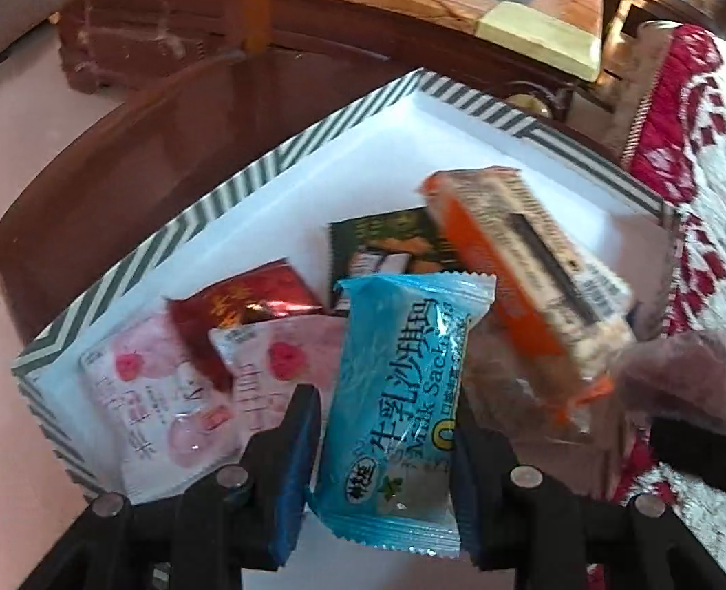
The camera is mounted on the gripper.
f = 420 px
| camera depth of the surface at 713,105 | 0.342m |
| red packet pixel | 244,301 |
| distance between the orange-ended biscuit pack @ 526,282 and the surface at 232,481 | 0.123m |
| depth reading for the blue milk sachima packet | 0.096m |
| the dark green packet depth | 0.209m |
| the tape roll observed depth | no tape roll in this image |
| measured depth of the surface at 187,270 | 0.208m |
